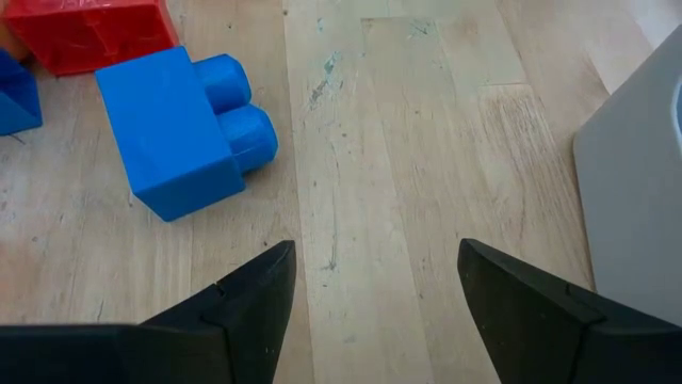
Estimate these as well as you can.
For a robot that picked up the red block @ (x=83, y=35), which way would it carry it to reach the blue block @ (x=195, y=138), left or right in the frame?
right
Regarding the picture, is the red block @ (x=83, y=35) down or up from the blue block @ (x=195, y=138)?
up
